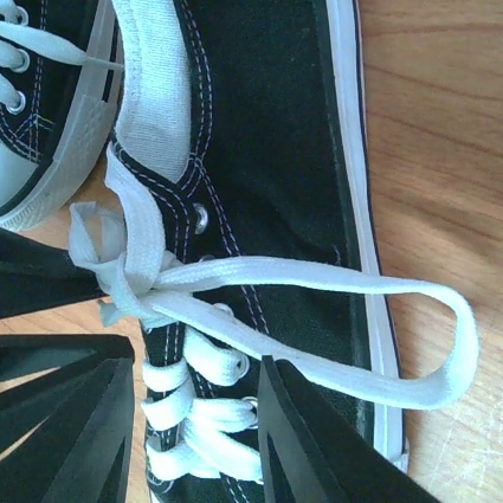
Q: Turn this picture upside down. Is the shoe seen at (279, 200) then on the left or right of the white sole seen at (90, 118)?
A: Left
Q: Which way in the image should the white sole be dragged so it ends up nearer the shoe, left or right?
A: Right
